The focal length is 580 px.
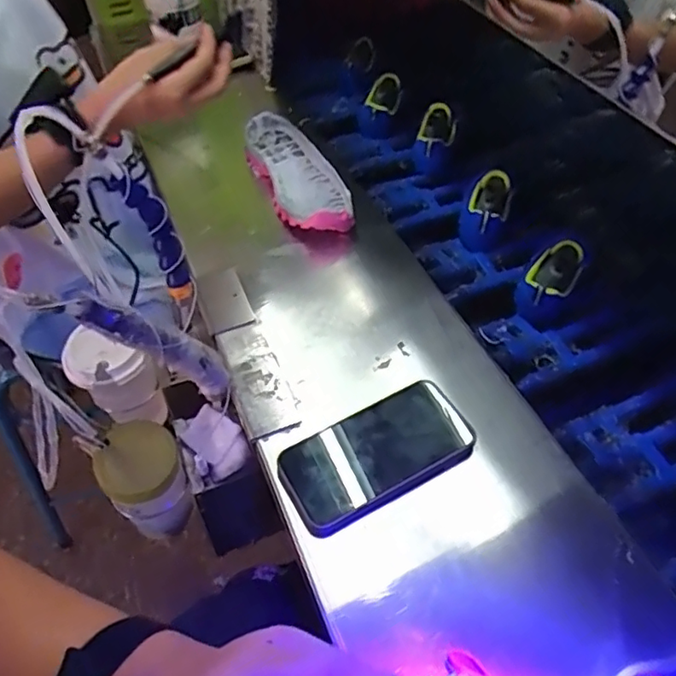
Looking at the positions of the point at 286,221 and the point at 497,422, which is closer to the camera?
the point at 497,422

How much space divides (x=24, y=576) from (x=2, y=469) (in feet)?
5.18

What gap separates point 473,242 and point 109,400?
1.516ft

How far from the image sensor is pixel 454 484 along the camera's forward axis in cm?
52.2

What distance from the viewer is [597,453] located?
54.7 cm

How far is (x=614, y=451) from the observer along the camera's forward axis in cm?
55.0

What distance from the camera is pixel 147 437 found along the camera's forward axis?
1.811 ft

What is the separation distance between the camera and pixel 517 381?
1.979ft

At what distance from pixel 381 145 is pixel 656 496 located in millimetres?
633

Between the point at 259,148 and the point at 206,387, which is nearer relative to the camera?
the point at 206,387

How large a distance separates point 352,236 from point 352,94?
42.5cm

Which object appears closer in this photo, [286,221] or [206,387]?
[206,387]

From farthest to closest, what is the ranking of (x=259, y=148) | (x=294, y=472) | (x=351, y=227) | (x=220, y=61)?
(x=259, y=148)
(x=351, y=227)
(x=220, y=61)
(x=294, y=472)

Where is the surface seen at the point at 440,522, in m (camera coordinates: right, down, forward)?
(0.091, 0.164, 0.517)

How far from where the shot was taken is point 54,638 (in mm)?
296

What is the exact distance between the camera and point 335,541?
0.51m

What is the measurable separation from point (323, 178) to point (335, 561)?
486 mm

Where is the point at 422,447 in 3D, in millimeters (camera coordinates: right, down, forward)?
(73, 95, 508)

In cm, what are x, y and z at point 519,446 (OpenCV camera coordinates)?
(16.3, 9.8, 52.5)

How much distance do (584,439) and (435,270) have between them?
0.877 feet

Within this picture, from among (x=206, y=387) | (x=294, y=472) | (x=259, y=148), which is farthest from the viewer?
(x=259, y=148)

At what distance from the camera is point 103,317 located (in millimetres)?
449

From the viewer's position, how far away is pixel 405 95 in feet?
2.93
